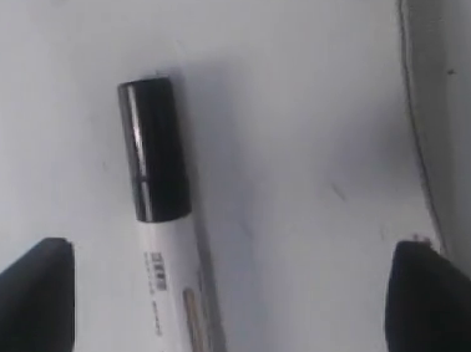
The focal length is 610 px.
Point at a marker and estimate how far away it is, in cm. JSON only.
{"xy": [170, 254], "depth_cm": 15.6}
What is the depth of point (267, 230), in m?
0.17
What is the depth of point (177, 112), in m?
0.16
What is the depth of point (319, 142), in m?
0.17
